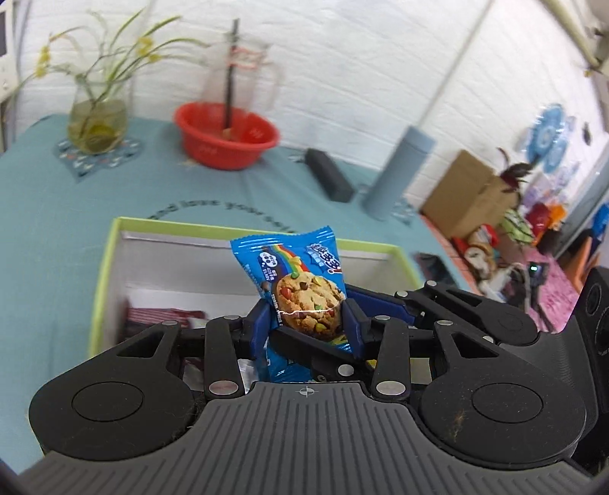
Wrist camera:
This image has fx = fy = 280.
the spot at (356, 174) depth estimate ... 656 mm
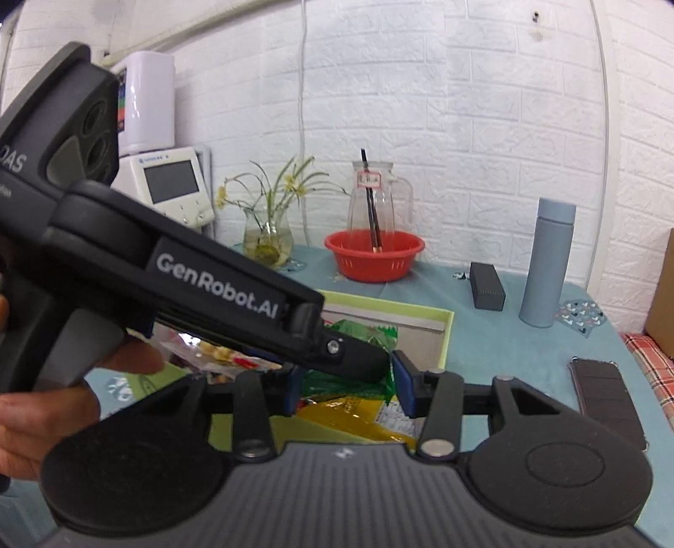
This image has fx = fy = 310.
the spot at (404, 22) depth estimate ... 489 mm
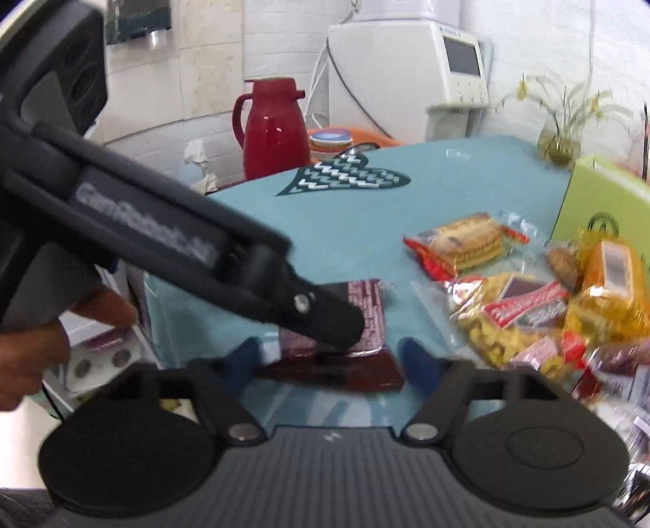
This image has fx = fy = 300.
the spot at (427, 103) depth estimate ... 625 mm
